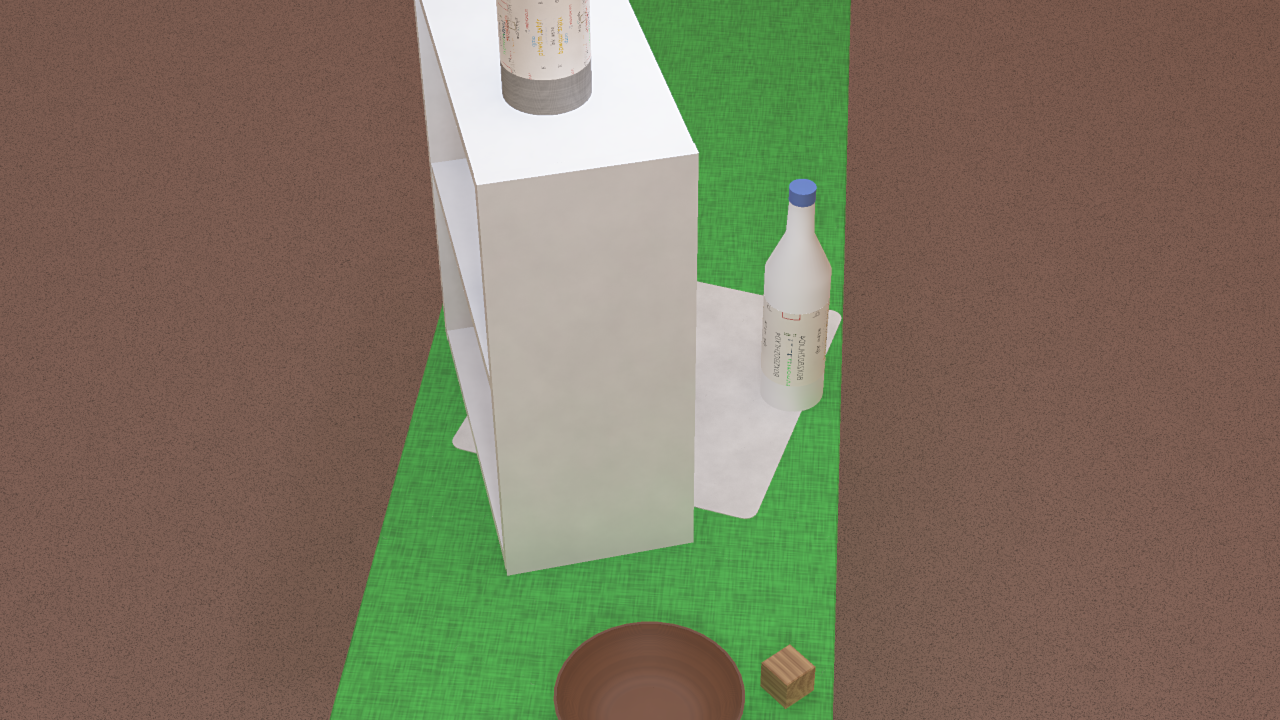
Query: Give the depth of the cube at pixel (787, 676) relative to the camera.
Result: Approximately 1.95 metres
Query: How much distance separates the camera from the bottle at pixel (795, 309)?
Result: Approximately 2.20 metres
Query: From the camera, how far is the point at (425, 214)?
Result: Approximately 3.77 metres
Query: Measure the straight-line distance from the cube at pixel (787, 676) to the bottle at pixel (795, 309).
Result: Approximately 0.45 metres
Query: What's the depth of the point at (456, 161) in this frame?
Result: Approximately 2.23 metres
